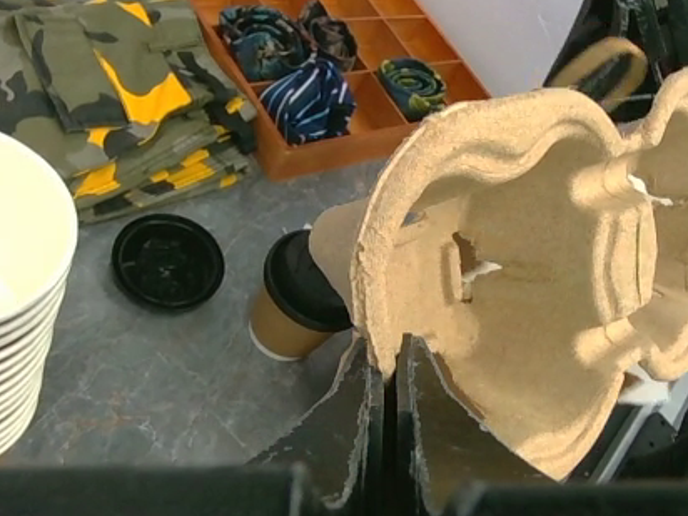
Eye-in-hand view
<question>Wider than 20 cm? I mean the loose black lid. (yes/no)</question>
<answer>no</answer>
<question>how far away is the takeout coffee @ column 294, row 303 from the moulded cardboard cup carrier @ column 576, row 251</question>
<answer>around 32.7 cm</answer>
<question>Compare the depth of the takeout coffee and the moulded cardboard cup carrier. Which is farther?</question>
<answer>the takeout coffee</answer>
